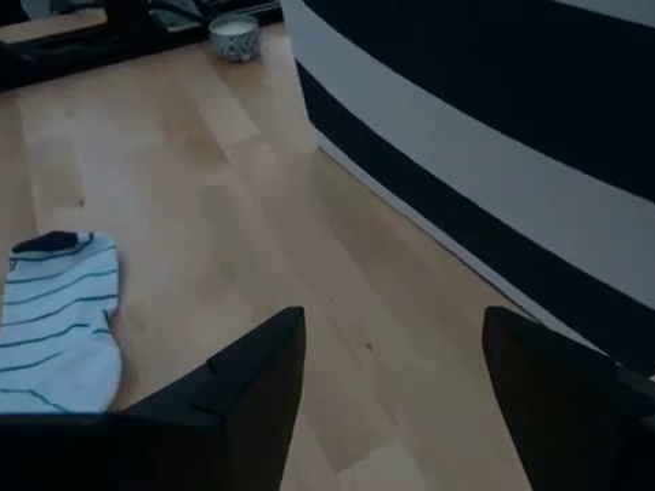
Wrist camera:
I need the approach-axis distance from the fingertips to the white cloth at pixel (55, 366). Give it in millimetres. Approximately 148 mm
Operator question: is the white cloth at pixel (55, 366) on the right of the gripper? No
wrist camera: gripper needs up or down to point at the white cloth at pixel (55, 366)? Down
